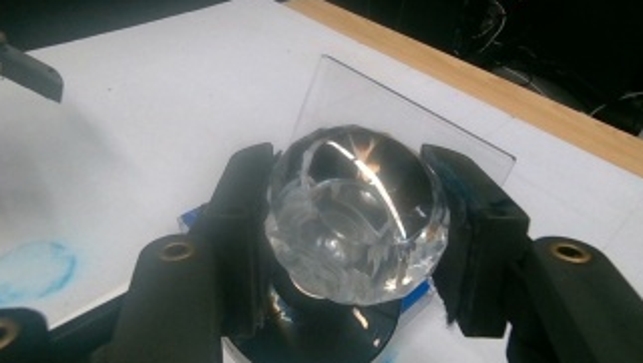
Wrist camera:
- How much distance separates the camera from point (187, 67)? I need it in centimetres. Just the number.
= 44.4
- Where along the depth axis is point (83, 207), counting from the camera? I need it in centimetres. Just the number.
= 29.3
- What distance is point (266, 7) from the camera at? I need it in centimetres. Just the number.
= 57.7
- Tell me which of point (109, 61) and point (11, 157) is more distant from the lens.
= point (109, 61)
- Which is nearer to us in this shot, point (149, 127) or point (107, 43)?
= point (149, 127)
